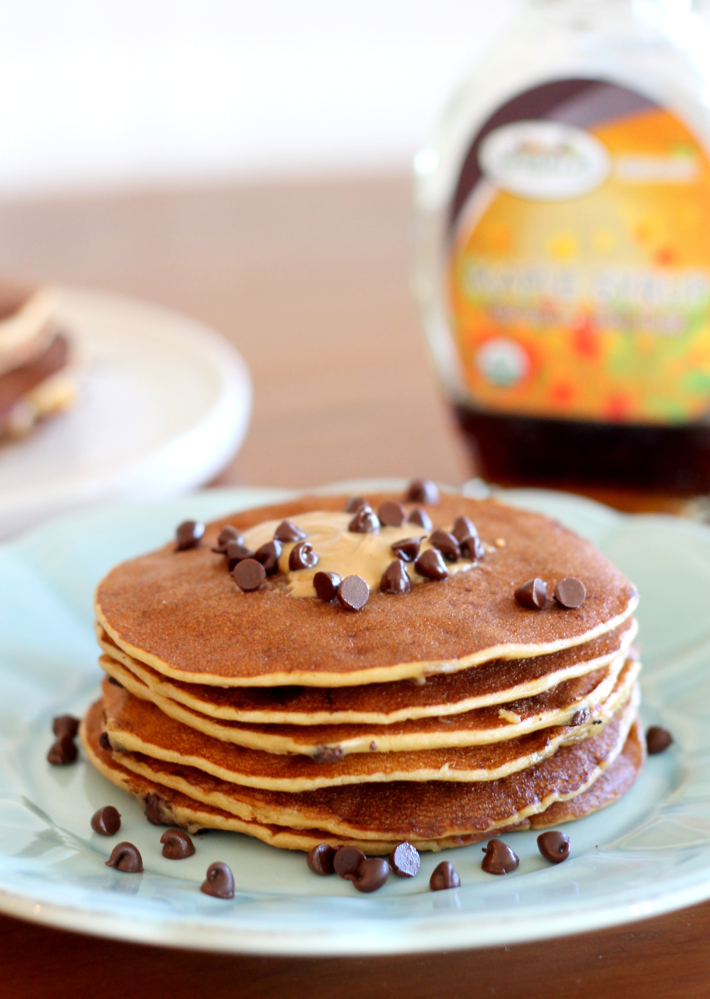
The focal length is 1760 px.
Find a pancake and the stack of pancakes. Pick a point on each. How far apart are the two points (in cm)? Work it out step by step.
Pancake: pixel (374, 637), depth ≈ 34.4 cm
Stack of pancakes: pixel (369, 690), depth ≈ 34.1 cm
Difference in the image plane ≈ 1.0 cm
Depth difference = 34.4 - 34.1 = 0.3 cm
Straight-line distance = √(difference in the image plane² + depth difference²) = √(1.0² + 0.3²) = 1.0 cm
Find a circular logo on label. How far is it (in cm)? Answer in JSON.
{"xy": [543, 160], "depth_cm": 51.5}
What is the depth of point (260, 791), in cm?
34.8
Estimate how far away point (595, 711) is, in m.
0.361
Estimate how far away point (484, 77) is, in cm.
52.4
